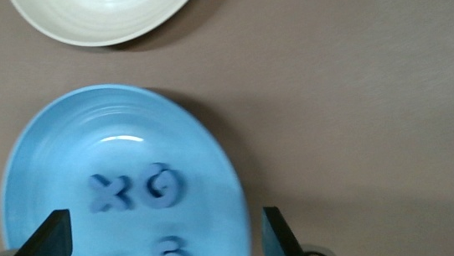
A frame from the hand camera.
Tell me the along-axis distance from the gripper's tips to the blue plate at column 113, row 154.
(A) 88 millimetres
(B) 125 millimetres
A

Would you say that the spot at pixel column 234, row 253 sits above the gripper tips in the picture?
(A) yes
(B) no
B

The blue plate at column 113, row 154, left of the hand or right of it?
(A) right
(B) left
B

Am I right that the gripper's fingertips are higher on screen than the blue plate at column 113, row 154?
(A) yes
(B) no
B

